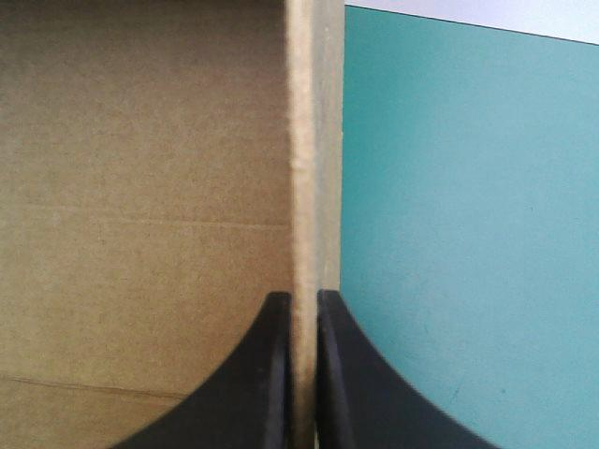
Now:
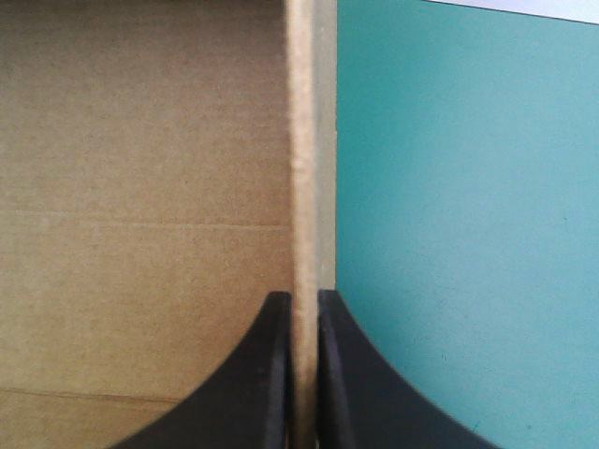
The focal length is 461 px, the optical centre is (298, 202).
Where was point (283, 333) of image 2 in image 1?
on the gripper
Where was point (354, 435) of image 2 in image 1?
on the gripper
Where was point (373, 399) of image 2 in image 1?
on the gripper
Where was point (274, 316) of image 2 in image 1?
on the gripper
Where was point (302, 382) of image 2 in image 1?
moved
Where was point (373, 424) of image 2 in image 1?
on the gripper
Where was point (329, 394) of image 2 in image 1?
on the gripper
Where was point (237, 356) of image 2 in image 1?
on the gripper
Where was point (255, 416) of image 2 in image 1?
on the gripper
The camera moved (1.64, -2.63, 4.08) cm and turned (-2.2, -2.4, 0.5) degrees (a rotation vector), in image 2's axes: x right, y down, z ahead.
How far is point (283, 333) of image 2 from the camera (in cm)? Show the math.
Same point in image 1: it moves with the camera, so can't triangulate
Estimated depth ≈ 9.4 cm
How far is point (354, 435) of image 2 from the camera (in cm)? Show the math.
Same point in image 1: it moves with the camera, so can't triangulate
Estimated depth ≈ 6.2 cm
